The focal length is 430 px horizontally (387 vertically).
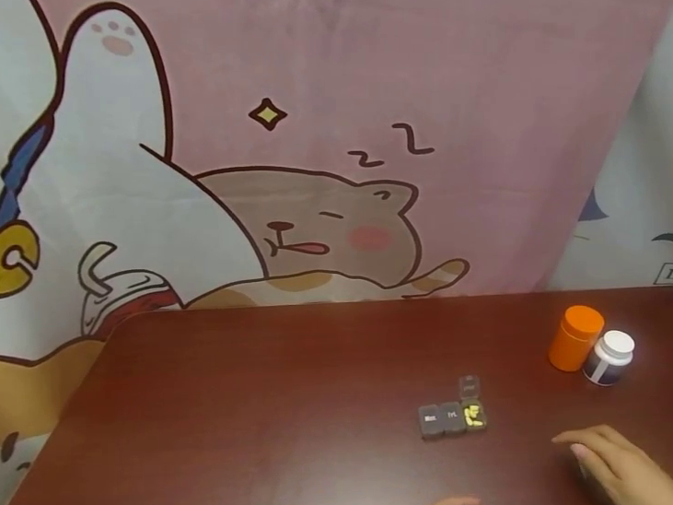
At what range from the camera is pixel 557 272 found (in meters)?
0.68

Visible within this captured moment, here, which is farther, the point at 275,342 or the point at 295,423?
the point at 275,342

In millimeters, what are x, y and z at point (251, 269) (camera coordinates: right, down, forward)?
(-130, 29, 703)

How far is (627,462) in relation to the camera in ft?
1.23

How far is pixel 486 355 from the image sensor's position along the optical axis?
0.64 m

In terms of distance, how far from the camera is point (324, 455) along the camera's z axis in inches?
21.53

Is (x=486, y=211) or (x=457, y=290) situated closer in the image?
(x=486, y=211)

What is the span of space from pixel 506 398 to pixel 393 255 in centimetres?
28.4

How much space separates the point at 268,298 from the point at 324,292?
3.76 inches

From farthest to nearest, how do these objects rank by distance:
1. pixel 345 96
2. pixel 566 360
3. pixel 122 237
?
1. pixel 122 237
2. pixel 566 360
3. pixel 345 96

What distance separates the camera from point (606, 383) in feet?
1.85

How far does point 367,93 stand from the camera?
1.546 ft

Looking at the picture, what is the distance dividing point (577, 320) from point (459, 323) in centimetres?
20.3

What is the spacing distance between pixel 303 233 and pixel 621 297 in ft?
1.87

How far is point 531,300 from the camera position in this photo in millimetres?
708

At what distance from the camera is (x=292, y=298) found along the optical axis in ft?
2.47

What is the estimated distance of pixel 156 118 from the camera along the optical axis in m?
0.52

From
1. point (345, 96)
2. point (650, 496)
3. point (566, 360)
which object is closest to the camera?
point (650, 496)

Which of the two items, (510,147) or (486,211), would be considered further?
(486,211)

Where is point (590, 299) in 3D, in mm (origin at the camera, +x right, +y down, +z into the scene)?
(454, 95, 701)

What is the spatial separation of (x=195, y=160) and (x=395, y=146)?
24.4 centimetres

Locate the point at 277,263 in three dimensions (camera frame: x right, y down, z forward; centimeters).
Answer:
(-8.9, 1.9, 69.5)

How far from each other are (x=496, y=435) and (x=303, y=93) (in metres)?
0.53
